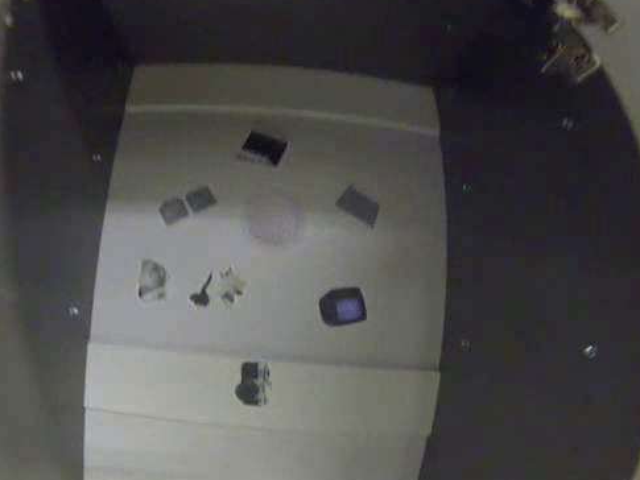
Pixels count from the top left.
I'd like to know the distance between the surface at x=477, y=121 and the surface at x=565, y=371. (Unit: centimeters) 29.0 cm
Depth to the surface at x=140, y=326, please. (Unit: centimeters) 38.1 cm
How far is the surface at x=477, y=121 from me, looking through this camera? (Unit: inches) 16.2 in
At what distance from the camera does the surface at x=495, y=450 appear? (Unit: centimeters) 28.8 cm
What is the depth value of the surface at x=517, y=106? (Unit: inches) 13.2 in
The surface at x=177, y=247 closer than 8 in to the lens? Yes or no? No
